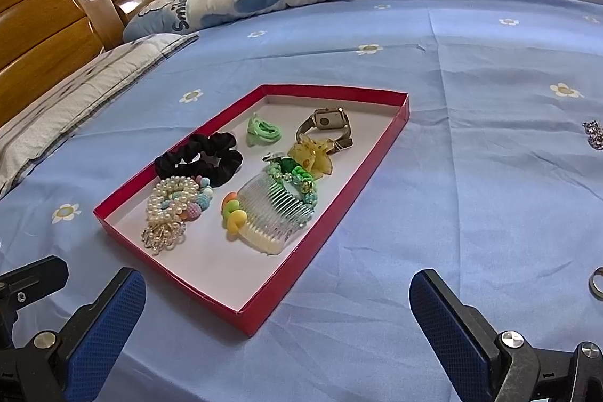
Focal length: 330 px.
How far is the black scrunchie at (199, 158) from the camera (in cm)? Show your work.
Actual size ~ 8.9 cm
Edge pixels: (155, 159), (242, 159)
Apparent size = 242 - 155 = 87 px
Distance from the camera = focal length * actual size / apparent size = 330 * 8.9 / 87 = 33.8 cm
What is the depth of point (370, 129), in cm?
33.4
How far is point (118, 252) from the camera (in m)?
0.27
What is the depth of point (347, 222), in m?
0.24
